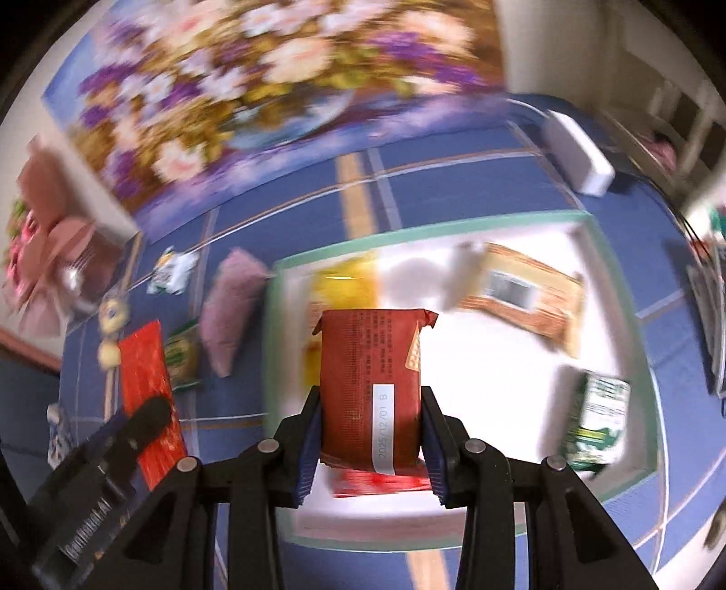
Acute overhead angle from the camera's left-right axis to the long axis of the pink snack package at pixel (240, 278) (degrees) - 62 degrees
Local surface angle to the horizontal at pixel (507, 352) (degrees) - 0 degrees
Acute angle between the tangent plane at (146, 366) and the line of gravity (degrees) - 71 degrees
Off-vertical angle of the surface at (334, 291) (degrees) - 76 degrees
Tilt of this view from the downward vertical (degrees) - 28 degrees
